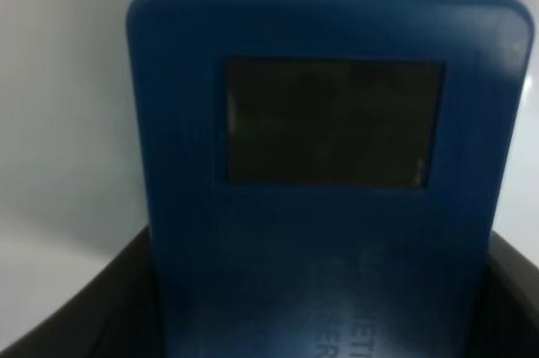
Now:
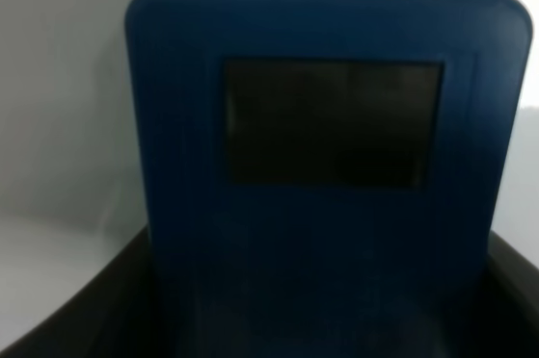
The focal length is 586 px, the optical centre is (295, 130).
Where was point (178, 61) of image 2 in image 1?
moved
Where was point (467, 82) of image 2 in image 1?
moved
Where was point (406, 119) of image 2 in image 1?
moved
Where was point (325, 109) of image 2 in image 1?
moved
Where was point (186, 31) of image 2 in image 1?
moved
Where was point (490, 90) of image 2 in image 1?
moved
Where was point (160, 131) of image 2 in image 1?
moved
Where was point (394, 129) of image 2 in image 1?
moved
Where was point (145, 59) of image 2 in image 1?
on the gripper
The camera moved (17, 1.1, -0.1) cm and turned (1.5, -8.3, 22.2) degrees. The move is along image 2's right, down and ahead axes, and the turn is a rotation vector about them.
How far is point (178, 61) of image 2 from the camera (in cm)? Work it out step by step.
Same point in image 1: it moved, so can't triangulate
Depth: about 8.0 cm
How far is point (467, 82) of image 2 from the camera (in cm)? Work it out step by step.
Same point in image 1: it moved, so can't triangulate
Depth: about 8.2 cm
